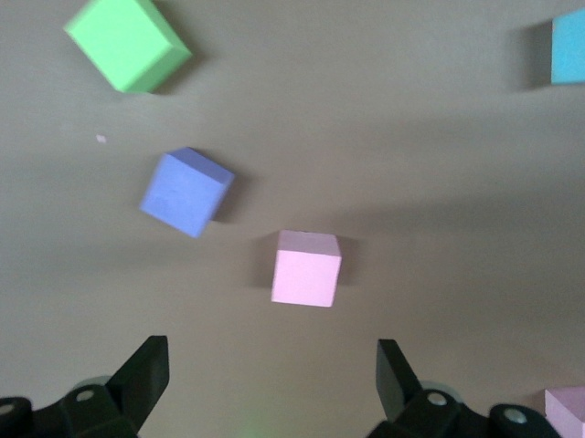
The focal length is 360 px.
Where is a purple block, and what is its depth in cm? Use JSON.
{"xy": [187, 187], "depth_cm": 32.5}
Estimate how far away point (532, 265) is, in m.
0.42
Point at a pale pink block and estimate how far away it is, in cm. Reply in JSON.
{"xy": [563, 401], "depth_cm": 45.1}
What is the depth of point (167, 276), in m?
0.42
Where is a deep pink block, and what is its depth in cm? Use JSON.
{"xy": [307, 255], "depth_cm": 34.1}
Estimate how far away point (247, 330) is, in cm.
44.4
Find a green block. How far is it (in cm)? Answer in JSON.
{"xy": [124, 36], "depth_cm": 28.6}
